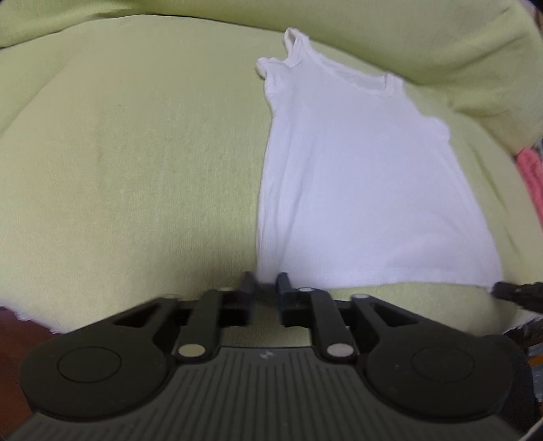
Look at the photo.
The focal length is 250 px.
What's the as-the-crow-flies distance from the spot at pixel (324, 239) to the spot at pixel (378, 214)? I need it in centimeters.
The distance is about 6.8 cm.
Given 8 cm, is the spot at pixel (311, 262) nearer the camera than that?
no
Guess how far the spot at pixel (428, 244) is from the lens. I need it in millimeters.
Somewhere near 226 mm.
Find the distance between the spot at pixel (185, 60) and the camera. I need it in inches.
11.8 in from the camera.
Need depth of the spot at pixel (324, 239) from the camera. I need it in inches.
Roughly 7.8 in from the viewpoint.
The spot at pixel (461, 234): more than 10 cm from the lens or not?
yes
